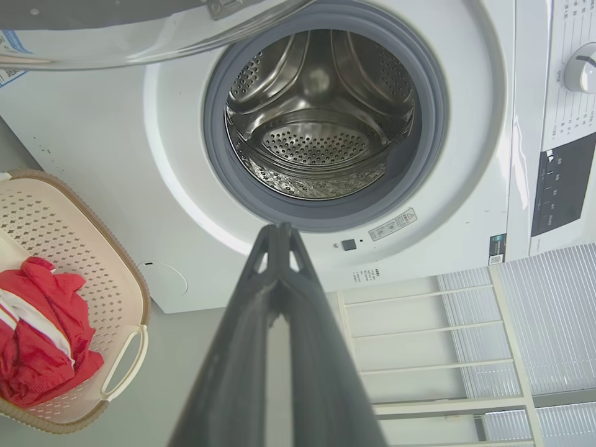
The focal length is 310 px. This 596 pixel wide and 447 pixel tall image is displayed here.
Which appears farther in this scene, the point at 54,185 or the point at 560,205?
the point at 560,205

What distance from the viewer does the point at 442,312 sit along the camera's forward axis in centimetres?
210.0

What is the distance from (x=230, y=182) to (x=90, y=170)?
0.763ft

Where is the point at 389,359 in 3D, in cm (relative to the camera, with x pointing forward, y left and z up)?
(219.1, -63.9, -96.1)

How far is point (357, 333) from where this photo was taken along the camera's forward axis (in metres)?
2.297

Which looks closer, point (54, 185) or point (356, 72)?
point (54, 185)

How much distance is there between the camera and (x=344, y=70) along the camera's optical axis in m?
0.729

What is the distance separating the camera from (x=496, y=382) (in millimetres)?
1897

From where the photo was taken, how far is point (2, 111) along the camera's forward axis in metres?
0.431

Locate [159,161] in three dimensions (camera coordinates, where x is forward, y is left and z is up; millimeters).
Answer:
(466, 218, 97)

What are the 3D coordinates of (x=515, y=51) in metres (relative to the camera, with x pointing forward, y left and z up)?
(0.348, -0.252, 0.200)

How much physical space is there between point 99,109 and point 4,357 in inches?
13.50

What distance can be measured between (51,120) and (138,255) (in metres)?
0.279

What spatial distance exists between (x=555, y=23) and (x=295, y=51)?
51.1cm

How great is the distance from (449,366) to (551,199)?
1904mm

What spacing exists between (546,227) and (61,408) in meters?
0.752

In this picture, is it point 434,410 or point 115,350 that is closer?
point 115,350

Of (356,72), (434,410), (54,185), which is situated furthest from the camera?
(434,410)

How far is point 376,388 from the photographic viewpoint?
2.141 metres

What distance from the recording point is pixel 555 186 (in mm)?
457

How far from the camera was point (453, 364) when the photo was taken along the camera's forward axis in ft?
6.646

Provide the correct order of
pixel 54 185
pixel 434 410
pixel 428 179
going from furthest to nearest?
pixel 434 410
pixel 428 179
pixel 54 185

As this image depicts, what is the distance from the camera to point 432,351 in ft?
6.855
